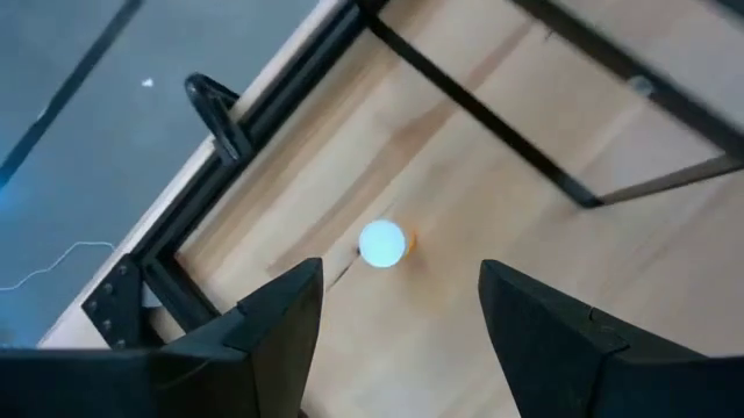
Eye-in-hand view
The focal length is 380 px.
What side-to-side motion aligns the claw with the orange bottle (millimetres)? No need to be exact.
left: 7 mm
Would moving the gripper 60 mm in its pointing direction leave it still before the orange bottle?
yes
